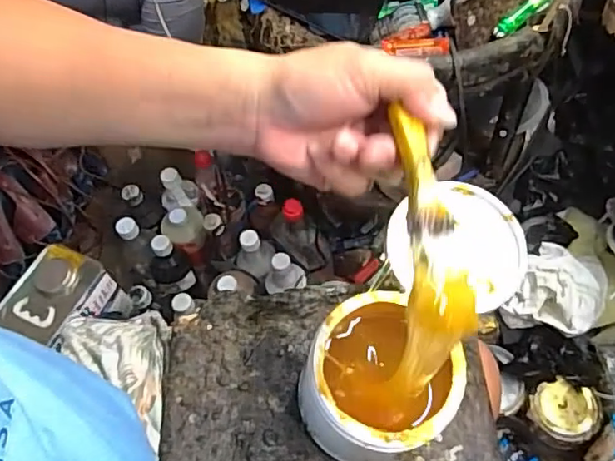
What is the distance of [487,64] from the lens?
0.560m

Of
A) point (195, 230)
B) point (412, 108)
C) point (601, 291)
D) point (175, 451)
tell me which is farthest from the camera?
point (195, 230)

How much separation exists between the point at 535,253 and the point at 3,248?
35.13 inches

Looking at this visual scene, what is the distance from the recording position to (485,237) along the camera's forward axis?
441mm

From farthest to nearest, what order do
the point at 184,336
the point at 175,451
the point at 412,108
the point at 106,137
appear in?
the point at 184,336 → the point at 175,451 → the point at 106,137 → the point at 412,108

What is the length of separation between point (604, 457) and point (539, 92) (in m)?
0.516

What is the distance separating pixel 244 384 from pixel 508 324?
0.514 metres

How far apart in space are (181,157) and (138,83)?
89.3 centimetres

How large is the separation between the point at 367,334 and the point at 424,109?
184 mm

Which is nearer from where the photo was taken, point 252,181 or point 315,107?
point 315,107

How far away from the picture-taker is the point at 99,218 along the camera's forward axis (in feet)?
3.790

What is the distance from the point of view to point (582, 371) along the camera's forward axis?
0.799m

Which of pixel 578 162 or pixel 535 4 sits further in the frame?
pixel 578 162

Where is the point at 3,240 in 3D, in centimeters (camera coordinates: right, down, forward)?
(-53.0, 1.7, 101.5)

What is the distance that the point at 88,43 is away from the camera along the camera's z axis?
346 mm

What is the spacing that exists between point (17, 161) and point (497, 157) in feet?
2.780

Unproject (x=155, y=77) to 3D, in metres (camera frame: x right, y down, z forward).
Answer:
(-0.091, -0.092, 0.339)

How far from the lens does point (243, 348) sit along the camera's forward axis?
0.460 meters

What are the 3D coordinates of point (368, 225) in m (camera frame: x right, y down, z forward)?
(0.110, -0.010, 1.011)

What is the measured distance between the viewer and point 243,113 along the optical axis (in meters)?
0.328

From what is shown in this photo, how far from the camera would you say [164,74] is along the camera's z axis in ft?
1.105

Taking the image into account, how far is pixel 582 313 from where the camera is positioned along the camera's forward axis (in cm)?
74.5

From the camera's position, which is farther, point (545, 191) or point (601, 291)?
point (545, 191)
